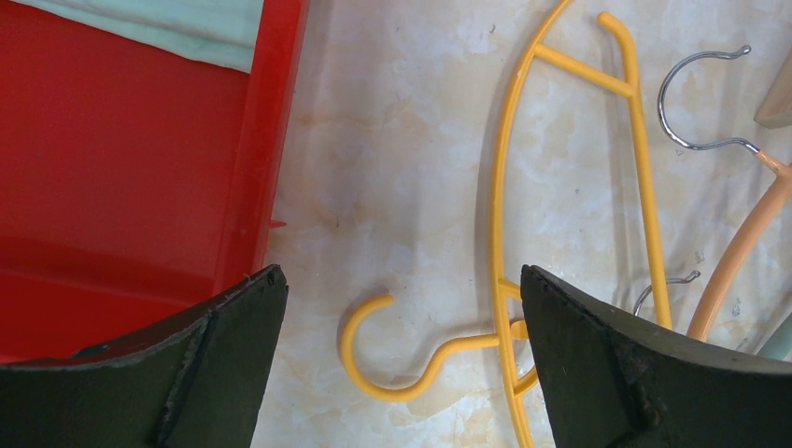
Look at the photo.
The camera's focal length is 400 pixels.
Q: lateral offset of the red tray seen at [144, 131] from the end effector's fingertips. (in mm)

Left 143 mm

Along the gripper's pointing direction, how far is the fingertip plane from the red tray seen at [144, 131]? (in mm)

99 mm

